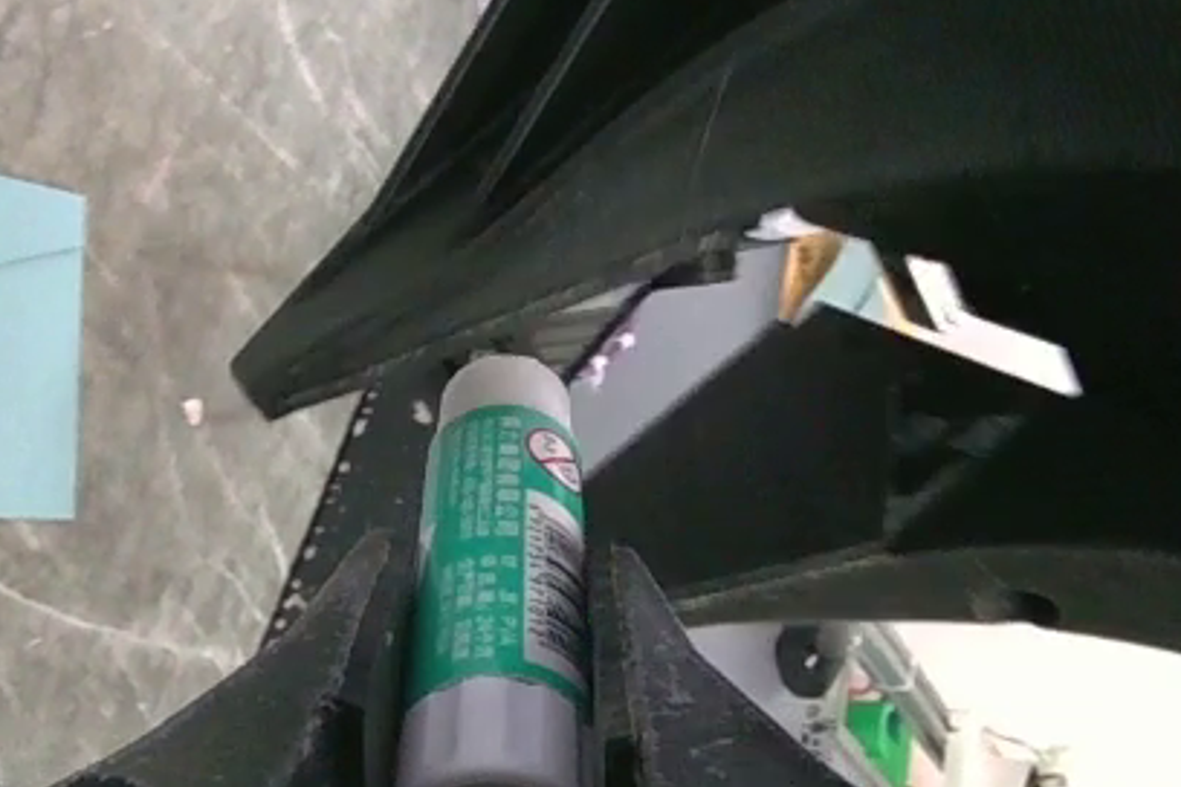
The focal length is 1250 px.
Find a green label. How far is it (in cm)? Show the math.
Location: (505, 519)
Edges: (426, 551), (582, 562)
Span in pixels = √((582 - 426)² + (562 - 551)²) = 156 px
Real span ≈ 1.6 cm
Depth = focal length · real span / span in pixels = 1250 · 1.6 / 156 = 12.8 cm
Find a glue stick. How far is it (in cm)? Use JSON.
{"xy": [490, 785], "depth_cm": 8.0}
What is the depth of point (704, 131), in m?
0.121
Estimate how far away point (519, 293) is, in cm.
13.8
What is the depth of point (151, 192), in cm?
45.7
